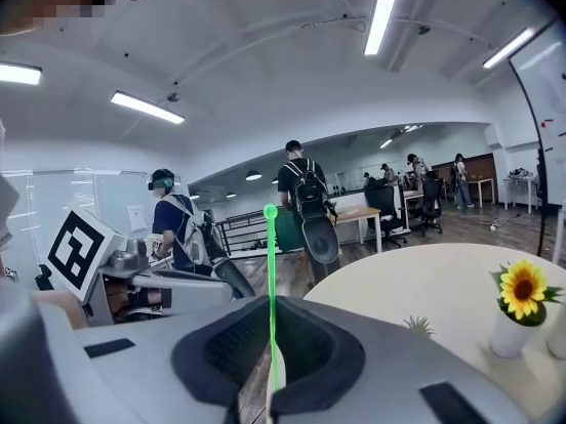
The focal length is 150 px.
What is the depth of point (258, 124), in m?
2.79
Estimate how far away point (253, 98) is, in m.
2.66
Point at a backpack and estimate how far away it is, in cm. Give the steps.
Location: (312, 201)
Edges: (294, 191), (323, 184)
Span in pixels = sqrt((323 - 294)^2 + (191 - 184)^2) = 30 px
Real span: about 28.7 cm
Depth = focal length * real span / span in pixels = 150 * 28.7 / 30 = 143.5 cm
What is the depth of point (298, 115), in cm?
260.2
